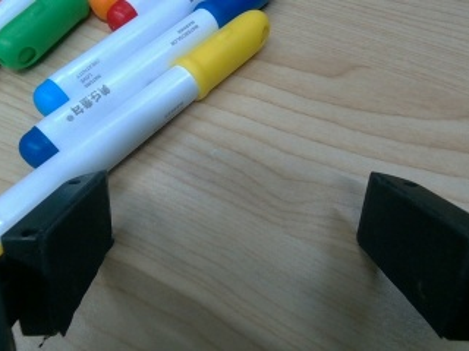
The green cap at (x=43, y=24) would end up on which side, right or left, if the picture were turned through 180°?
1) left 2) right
2)
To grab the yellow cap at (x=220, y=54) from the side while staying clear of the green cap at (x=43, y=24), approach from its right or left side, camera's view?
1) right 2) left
1)
